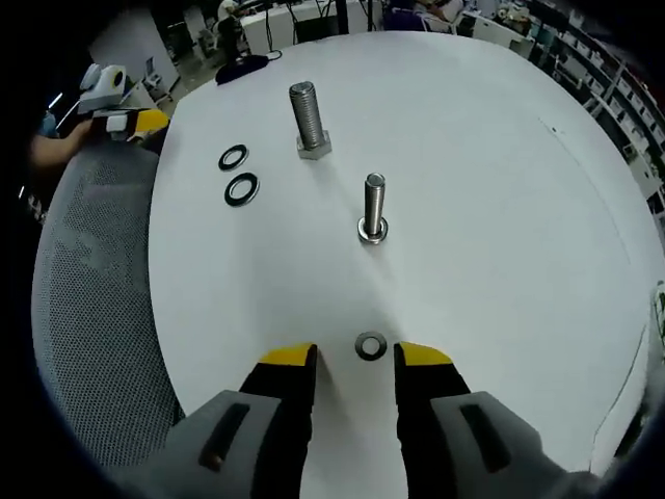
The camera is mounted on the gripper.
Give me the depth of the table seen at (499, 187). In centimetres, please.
About 16.1 cm from the camera.
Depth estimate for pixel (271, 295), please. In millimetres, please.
Maybe 141 mm.
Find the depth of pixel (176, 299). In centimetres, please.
14.4 cm from the camera.
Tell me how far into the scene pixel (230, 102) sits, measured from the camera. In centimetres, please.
Its depth is about 25.0 cm.
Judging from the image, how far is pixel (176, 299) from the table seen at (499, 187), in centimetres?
Around 30.5 cm.
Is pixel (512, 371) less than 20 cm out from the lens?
yes
